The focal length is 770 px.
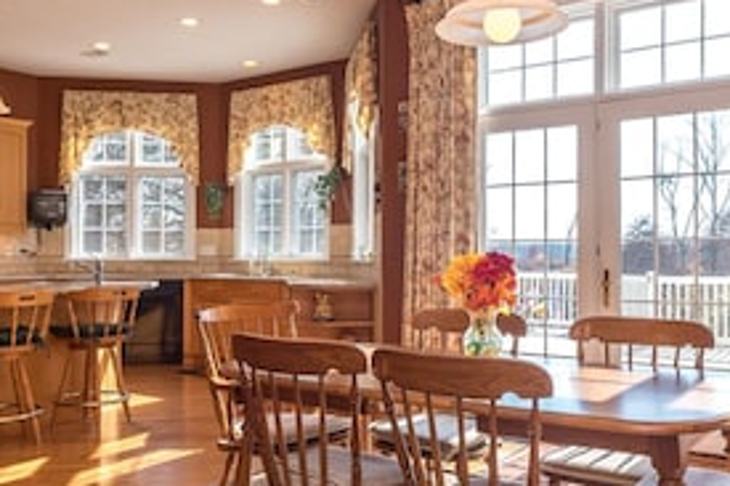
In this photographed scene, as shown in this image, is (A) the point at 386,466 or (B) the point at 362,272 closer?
(A) the point at 386,466

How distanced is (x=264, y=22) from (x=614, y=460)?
446 centimetres

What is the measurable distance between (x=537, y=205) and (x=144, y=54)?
439 cm

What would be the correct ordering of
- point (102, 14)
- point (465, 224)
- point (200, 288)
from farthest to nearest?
point (200, 288), point (102, 14), point (465, 224)

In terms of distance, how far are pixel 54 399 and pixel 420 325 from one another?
3.06 meters

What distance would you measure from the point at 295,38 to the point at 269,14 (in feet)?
2.30

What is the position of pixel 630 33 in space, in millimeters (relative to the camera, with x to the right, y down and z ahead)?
(1561, -1224, 4454)

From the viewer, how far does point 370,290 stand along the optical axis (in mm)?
5826

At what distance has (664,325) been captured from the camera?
287 cm

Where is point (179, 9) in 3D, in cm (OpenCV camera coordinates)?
(-142, -180, 605)

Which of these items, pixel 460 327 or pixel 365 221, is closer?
pixel 460 327

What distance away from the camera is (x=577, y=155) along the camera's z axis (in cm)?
458

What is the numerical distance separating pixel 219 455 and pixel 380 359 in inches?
113

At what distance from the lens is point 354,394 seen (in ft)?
6.77

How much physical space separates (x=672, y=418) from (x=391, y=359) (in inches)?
28.4

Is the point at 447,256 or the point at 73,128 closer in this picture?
the point at 447,256

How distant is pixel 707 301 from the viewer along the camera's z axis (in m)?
4.11

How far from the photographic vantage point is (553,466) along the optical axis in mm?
2731

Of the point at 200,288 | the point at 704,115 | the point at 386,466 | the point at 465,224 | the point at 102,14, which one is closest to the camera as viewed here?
the point at 386,466

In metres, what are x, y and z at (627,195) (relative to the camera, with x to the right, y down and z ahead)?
(1.53, -0.27, 4.40)

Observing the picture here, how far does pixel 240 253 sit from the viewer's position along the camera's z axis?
27.2ft

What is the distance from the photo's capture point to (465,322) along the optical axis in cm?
303

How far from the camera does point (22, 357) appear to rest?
4835 mm
